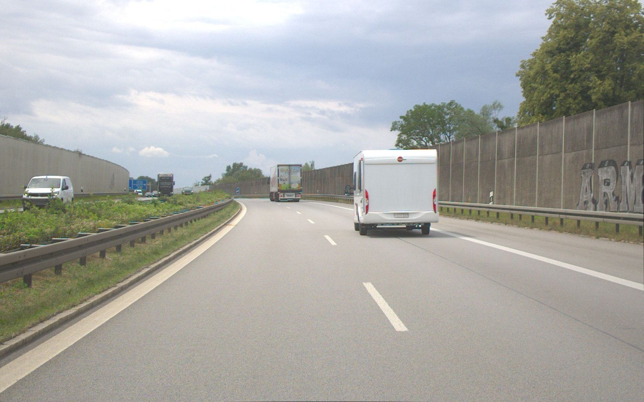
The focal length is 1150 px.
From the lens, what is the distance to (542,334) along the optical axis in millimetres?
11754

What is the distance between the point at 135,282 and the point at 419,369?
8873 mm

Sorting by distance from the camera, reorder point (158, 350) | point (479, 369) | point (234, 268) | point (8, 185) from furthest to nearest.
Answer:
point (8, 185) → point (234, 268) → point (158, 350) → point (479, 369)

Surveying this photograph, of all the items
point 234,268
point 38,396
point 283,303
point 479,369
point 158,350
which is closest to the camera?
point 38,396

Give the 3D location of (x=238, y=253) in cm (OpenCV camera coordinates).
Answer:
(-186, 129, 2639)

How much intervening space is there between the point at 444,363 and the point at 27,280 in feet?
23.7

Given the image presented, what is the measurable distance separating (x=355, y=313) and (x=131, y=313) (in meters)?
2.71

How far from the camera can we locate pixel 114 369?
31.7 ft

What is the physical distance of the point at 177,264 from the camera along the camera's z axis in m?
22.5

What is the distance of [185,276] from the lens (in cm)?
1952

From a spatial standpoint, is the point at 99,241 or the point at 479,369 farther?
the point at 99,241

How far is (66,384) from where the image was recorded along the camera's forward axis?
8.94 meters

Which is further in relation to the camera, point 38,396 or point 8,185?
point 8,185

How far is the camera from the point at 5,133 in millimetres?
72202

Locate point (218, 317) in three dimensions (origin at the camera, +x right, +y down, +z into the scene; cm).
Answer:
(-120, 141, 1356)

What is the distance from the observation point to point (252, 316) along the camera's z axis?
13622 millimetres

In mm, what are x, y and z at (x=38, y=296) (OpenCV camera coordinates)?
(-3430, 1204, 14003)

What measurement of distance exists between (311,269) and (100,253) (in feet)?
15.8

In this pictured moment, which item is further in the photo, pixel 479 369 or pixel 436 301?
pixel 436 301

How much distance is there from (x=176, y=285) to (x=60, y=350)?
7.06m

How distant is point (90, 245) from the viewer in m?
16.6

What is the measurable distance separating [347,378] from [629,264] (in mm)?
13597

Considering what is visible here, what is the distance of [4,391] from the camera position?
28.2 ft
